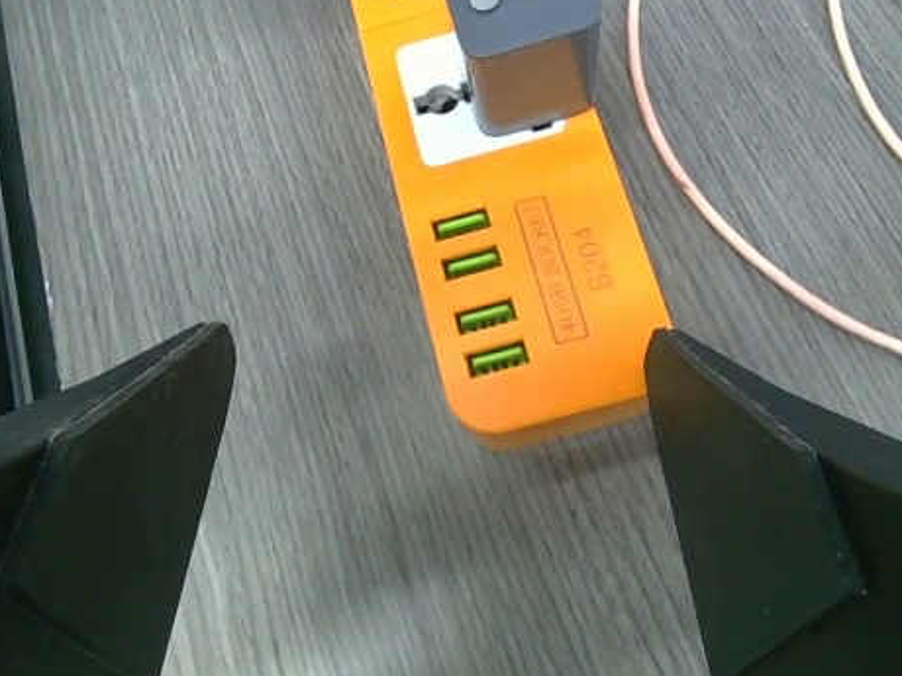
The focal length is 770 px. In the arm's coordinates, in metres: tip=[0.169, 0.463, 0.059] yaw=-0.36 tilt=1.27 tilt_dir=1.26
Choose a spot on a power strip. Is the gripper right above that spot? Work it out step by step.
Power strip: pixel (538, 287)
Where the gripper would land: (439, 360)
Offset right in the picture ≈ 0.020 m
Offset up in the picture ≈ 0.015 m
Picture right, in the arm's axes = (cos(yaw), sin(yaw)) = (cos(-0.36), sin(-0.36)) = (0.936, -0.352)
Picture up, in the arm's axes = (-sin(yaw), cos(yaw)) = (0.352, 0.936)
Move = offset right × picture right + offset up × picture up = 0.020 × (0.936, -0.352) + 0.015 × (0.352, 0.936) = (0.024, 0.007) m
Goal = tip + move = (0.169, 0.463) + (0.024, 0.007) = (0.193, 0.470) m
Distance to move = √(0.024² + 0.007²) = 0.025 m
Lined up (within 0.02 m)? 0.025 ≥ 0.02, so no
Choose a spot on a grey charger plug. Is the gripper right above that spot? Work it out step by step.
Grey charger plug: pixel (530, 48)
Where the gripper would land: (439, 360)
Offset right in the picture ≈ 0.021 m
Offset up in the picture ≈ 0.053 m
Picture right, in the arm's axes = (cos(yaw), sin(yaw)) = (cos(-0.36), sin(-0.36)) = (0.936, -0.352)
Picture up, in the arm's axes = (-sin(yaw), cos(yaw)) = (0.352, 0.936)
Move = offset right × picture right + offset up × picture up = 0.021 × (0.936, -0.352) + 0.053 × (0.352, 0.936) = (0.038, 0.042) m
Goal = tip + move = (0.169, 0.463) + (0.038, 0.042) = (0.207, 0.505) m
Distance to move = √(0.038² + 0.042²) = 0.057 m
Lined up (within 0.02 m)? 0.057 ≥ 0.02, so no
